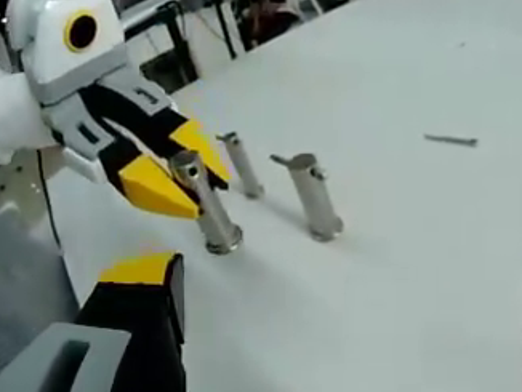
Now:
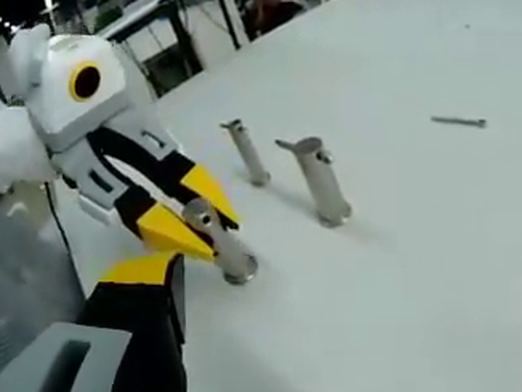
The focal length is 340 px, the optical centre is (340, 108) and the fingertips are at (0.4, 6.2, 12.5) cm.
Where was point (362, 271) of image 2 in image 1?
[354, 284]
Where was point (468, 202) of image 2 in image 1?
[459, 218]
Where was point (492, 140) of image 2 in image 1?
[484, 157]
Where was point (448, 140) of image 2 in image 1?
[441, 157]
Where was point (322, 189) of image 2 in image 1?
[315, 204]
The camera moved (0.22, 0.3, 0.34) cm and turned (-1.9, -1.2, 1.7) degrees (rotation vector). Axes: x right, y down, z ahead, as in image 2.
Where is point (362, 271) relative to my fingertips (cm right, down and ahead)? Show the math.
In image 1: (354, 284)
Lens distortion: too large to triangulate
Depth by eye ≈ 19.0 cm
Right of the camera ≈ 1.3 cm
Down from the camera ≈ 9.9 cm
From the fingertips = (right, down, depth) − fingertips = (1.3, 9.9, 19.0) − (0.4, 6.2, 12.5) = (0.9, 3.7, 6.5) cm
Would closing now pinch that exact spot? no
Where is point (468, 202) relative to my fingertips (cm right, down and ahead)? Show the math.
In image 1: (459, 218)
Lens distortion: too large to triangulate
Depth by eye ≈ 21.4 cm
Right of the camera ≈ 8.7 cm
Down from the camera ≈ 6.4 cm
From the fingertips = (right, down, depth) − fingertips = (8.7, 6.4, 21.4) − (0.4, 6.2, 12.5) = (8.3, 0.2, 8.9) cm
Would closing now pinch that exact spot? no
